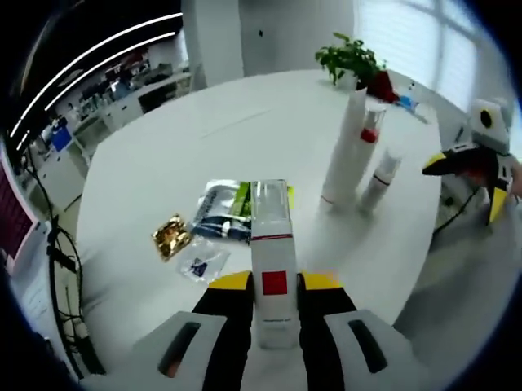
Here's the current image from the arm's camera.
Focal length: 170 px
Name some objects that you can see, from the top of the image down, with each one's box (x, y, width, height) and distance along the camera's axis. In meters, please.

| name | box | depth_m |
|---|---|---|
| white tube | [321, 89, 45, 116] | 0.222 |
| gold foil packet | [152, 214, 40, 47] | 0.249 |
| clear plastic packet | [176, 236, 54, 48] | 0.223 |

